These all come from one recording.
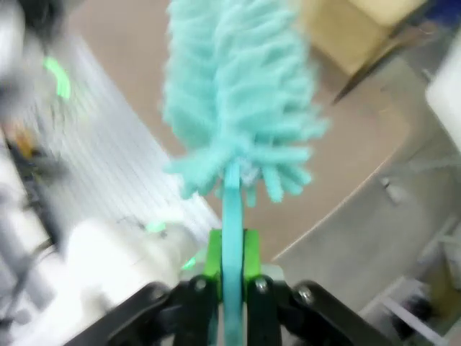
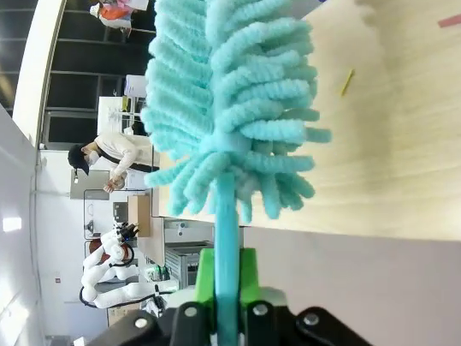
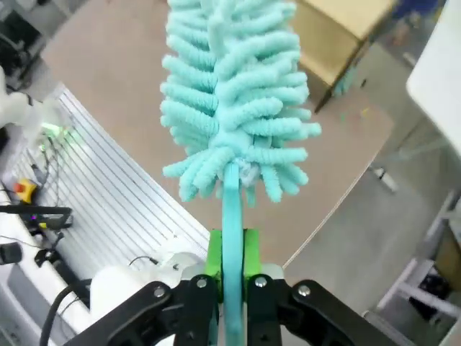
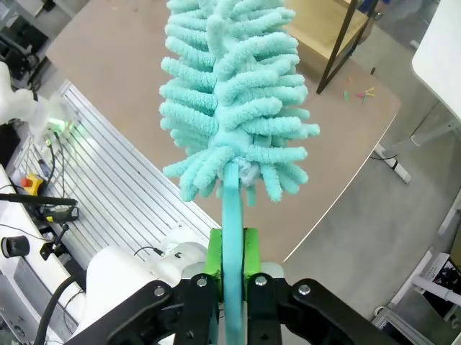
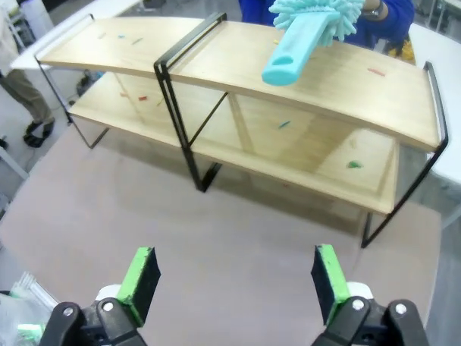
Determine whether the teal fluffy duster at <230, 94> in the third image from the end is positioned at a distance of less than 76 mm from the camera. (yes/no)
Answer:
No.
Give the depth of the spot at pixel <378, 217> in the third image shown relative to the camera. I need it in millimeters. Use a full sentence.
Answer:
The distance from the camera to the spot at pixel <378, 217> in the third image shown is 1436 mm.
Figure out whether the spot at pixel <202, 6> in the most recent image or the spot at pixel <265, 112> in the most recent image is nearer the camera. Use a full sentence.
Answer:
Comparing the spot at pixel <265, 112> in the most recent image with the spot at pixel <202, 6> in the most recent image, the nearer to the camera is the spot at pixel <265, 112> in the most recent image.
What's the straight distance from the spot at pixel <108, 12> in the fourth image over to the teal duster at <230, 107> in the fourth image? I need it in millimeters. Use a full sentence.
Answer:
The segment joining the spot at pixel <108, 12> in the fourth image and the teal duster at <230, 107> in the fourth image has a length of 1022 mm.
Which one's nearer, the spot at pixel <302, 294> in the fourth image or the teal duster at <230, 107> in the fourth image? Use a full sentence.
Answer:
For the spot at pixel <302, 294> in the fourth image versus the teal duster at <230, 107> in the fourth image, closer to the camera is the spot at pixel <302, 294> in the fourth image.
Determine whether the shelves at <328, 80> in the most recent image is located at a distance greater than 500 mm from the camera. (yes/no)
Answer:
No.
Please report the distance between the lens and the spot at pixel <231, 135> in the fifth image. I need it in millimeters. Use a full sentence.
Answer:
From the lens, the spot at pixel <231, 135> in the fifth image is about 550 mm away.
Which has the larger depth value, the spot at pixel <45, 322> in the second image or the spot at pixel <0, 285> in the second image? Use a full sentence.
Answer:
Out of the spot at pixel <45, 322> in the second image and the spot at pixel <0, 285> in the second image, the one further from the camera is the spot at pixel <45, 322> in the second image.
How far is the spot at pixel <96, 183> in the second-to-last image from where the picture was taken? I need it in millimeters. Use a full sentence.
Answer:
Looking through the camera, the spot at pixel <96, 183> in the second-to-last image is about 859 mm away.
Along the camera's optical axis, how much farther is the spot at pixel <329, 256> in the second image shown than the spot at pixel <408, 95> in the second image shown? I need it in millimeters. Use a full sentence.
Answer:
How much farther the spot at pixel <329, 256> in the second image shown is than the spot at pixel <408, 95> in the second image shown from the camera: 516 mm.
